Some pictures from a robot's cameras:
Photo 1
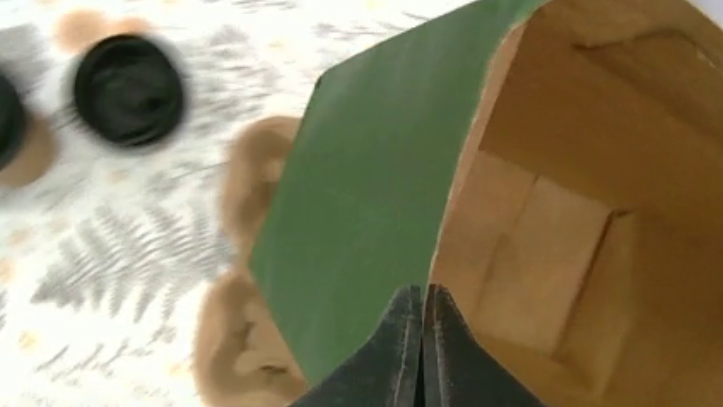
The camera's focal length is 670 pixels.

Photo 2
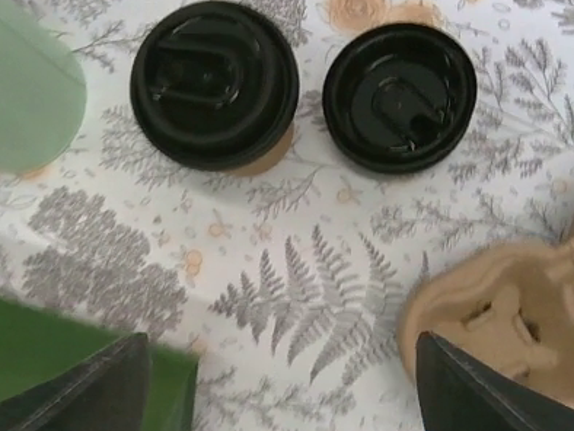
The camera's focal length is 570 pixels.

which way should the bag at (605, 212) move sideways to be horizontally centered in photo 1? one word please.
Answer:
left
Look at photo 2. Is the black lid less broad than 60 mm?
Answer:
no
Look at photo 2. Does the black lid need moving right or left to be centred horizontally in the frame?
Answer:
left
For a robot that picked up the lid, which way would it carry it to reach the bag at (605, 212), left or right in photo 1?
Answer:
right
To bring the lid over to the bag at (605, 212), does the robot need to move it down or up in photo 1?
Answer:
down
